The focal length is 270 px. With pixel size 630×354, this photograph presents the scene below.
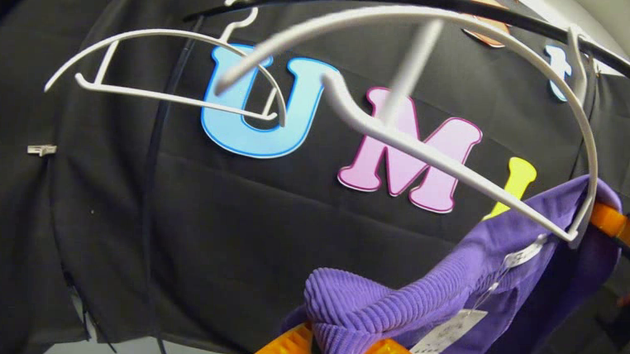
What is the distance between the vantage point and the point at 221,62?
60.0 centimetres

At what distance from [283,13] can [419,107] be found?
46.5 centimetres

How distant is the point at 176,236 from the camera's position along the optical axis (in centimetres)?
67.6

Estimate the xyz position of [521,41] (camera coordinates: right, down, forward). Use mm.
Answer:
(685, -554, 582)

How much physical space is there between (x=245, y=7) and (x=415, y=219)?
64.9cm

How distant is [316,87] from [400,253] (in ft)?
1.781

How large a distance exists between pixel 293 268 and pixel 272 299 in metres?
0.146

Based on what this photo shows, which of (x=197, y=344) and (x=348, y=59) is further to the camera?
(x=197, y=344)

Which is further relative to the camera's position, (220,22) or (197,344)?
(197,344)

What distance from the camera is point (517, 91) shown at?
0.613m

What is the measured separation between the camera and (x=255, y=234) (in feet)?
2.203

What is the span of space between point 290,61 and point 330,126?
0.217 meters

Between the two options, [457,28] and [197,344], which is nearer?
[457,28]

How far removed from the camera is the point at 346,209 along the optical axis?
0.657 m

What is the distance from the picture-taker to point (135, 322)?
745 millimetres

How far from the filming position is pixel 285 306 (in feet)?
2.295

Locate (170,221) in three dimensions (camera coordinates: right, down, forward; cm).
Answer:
(-41.6, 13.5, 67.0)

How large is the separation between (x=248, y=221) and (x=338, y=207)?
0.238 metres

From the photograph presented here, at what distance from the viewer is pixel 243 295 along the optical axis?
0.697 meters

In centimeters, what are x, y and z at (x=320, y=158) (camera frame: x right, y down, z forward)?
(1.3, -5.2, 64.4)

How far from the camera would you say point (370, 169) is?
64.8 centimetres
